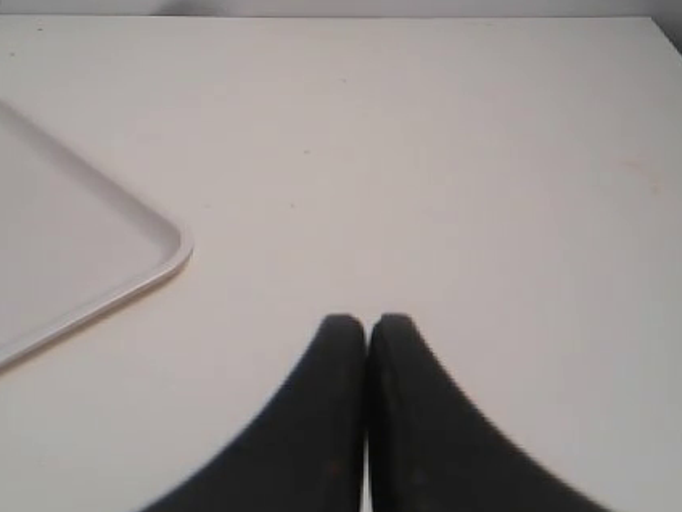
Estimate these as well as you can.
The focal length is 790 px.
### For this image, determine the depth of the white tray at (x=2, y=239). [cm] Tell me briefly.
Depth: 44.7 centimeters.

### Point (x=143, y=364) is how far from the camera in cm? Tell me briefly.
Roughly 37.4 centimeters.

### Point (x=283, y=358) or point (x=475, y=129): which one is nearer the camera? Tell me briefly.
It looks like point (x=283, y=358) is nearer.

### Tell me the distance between the camera and point (x=214, y=266). [cm] Tell me briefly.
Depth: 42.9 centimeters.

### Point (x=283, y=404) is it farther from camera than point (x=245, y=224)? (Y/N)
N.

